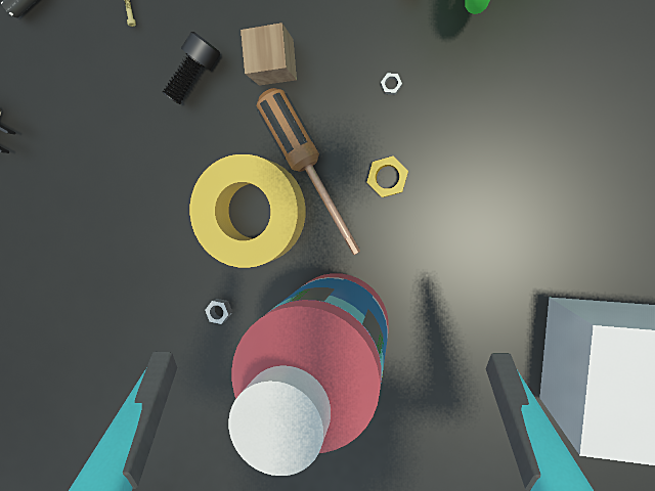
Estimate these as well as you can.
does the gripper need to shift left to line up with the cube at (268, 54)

Yep

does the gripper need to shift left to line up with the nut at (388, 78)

Nope

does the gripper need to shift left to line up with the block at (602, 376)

Nope

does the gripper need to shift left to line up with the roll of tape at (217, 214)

Yep

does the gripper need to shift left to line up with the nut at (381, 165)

Nope

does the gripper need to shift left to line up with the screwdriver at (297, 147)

Yep

